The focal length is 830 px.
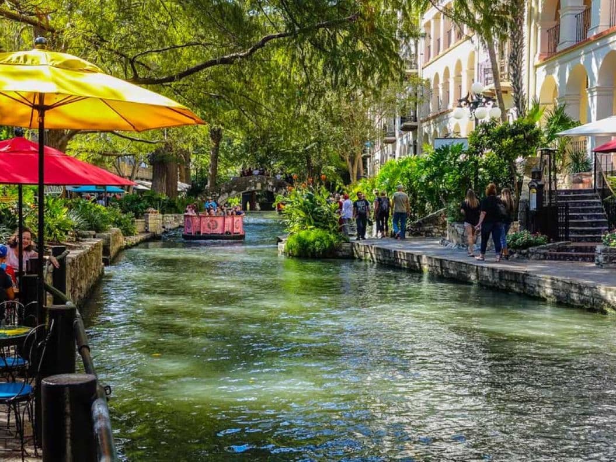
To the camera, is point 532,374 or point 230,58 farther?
point 230,58

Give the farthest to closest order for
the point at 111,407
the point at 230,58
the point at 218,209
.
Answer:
1. the point at 218,209
2. the point at 230,58
3. the point at 111,407

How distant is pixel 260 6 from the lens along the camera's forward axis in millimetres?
11845

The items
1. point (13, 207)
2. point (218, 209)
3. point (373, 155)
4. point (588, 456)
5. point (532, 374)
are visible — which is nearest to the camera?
point (588, 456)

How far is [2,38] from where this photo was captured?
60.9 ft

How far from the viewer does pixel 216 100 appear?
16.3 metres

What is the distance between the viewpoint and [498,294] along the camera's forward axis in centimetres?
1486

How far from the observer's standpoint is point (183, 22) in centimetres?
1565

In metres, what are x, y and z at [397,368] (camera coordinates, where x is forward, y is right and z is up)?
(8.67, 0.94, -1.44)

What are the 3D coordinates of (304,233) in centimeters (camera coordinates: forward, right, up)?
(2386, -10, -7)

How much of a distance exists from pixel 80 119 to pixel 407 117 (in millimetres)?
41787

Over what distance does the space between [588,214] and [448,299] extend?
740cm

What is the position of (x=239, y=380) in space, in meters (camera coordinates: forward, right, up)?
(8.15, -0.68, -1.47)

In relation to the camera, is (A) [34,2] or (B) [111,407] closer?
(B) [111,407]

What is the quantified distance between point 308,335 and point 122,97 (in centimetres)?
596

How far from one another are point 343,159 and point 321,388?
5170 cm

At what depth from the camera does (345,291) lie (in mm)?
15500

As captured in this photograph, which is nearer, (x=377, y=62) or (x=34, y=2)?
(x=377, y=62)

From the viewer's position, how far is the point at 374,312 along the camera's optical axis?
12714mm

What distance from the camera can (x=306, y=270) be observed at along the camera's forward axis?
19.8 metres

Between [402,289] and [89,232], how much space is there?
8.24m

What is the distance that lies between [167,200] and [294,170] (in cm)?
2078

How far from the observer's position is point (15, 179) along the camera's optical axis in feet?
26.8
